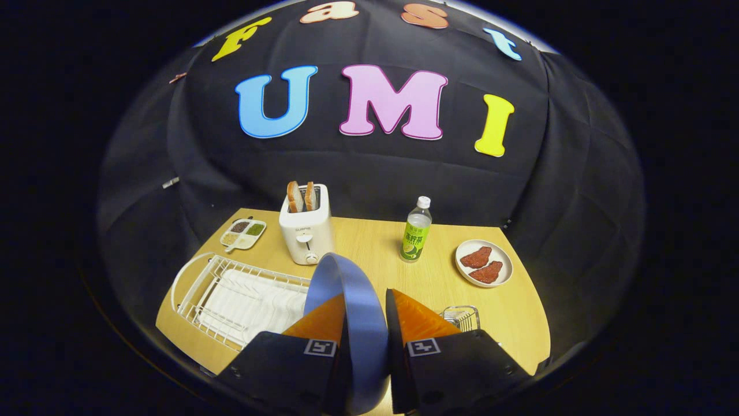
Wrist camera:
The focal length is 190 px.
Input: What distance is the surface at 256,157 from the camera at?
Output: 56.9 centimetres
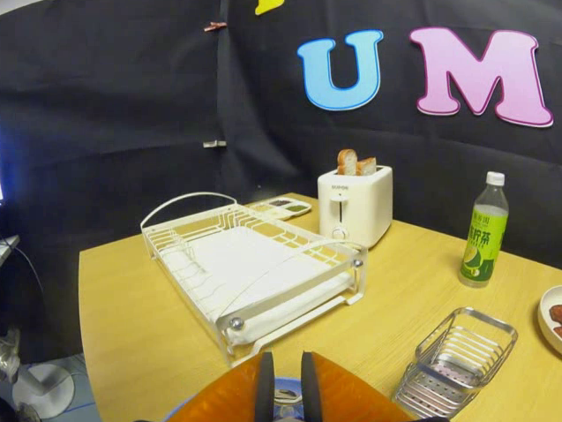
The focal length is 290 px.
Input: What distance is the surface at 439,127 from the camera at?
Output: 61.4 centimetres
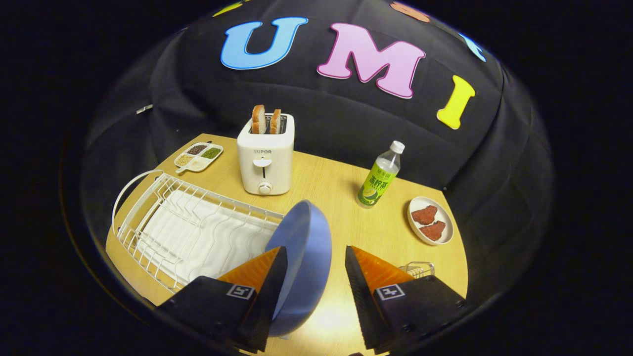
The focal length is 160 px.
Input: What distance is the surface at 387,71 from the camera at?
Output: 36.9 centimetres
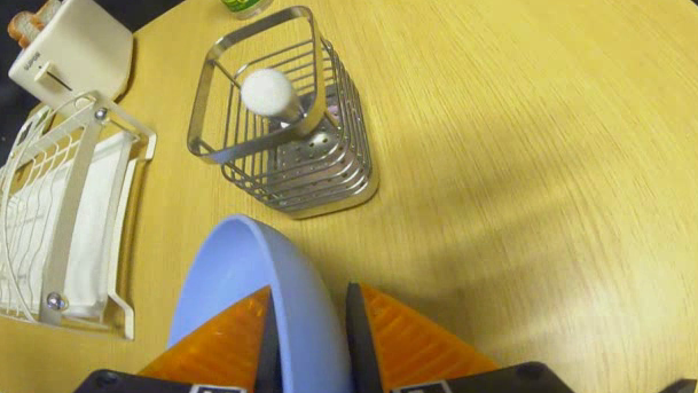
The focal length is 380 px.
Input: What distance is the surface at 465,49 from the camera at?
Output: 24.5 centimetres
